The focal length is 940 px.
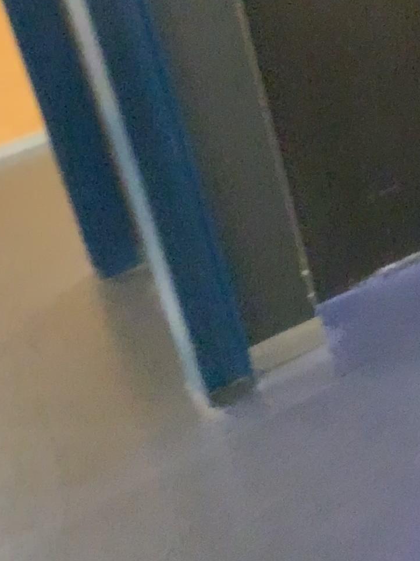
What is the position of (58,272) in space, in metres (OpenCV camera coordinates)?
(-0.60, -0.03, 3.78)

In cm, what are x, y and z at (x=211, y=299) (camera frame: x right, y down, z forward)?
(0, 5, 256)

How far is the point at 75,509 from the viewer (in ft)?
7.79

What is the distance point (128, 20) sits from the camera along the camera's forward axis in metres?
2.25

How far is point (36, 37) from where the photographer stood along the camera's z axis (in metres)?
3.25

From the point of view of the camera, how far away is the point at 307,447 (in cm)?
234

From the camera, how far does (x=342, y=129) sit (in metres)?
2.82

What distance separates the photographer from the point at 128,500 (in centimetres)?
235

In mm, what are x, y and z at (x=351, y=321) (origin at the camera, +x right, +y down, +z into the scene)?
(419, 120, 2798)

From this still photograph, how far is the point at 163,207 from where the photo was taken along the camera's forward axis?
2445 mm

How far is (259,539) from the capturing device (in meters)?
2.10

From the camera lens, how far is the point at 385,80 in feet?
9.27

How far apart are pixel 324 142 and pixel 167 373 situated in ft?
2.76
